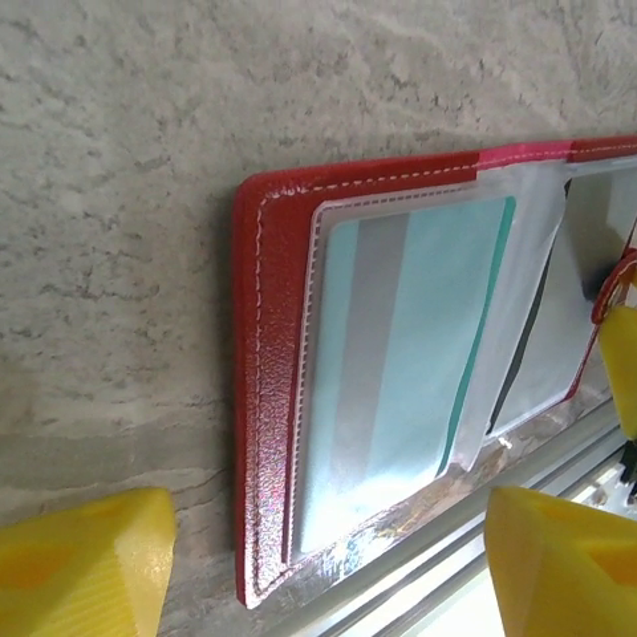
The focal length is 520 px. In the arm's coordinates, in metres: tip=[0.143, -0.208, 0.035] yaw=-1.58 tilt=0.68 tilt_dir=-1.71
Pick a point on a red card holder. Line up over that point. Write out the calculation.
Red card holder: pixel (276, 205)
Spot straight below the gripper: (270, 454)
Gap right in the image ≈ 0.004 m
Gap up in the image ≈ 0.052 m
Image right, in the arm's axes = (cos(yaw), sin(yaw)) = (cos(-1.58), sin(-1.58)) = (-0.009, -1.000)
Image up, in the arm's axes = (-sin(yaw), cos(yaw)) = (1.000, -0.009)
Move = gap right * image right + gap up * image up = 0.004 * (-0.009, -1.000) + 0.052 * (1.000, -0.009) = (0.052, -0.004) m
Target = tip + move = (0.143, -0.208) + (0.052, -0.004) = (0.195, -0.212) m
Distance to move = sqrt(0.052^2 + (-0.004)^2) = 0.052 m
Already lined up (within 0.02 m)? 0.052 >= 0.02, so no
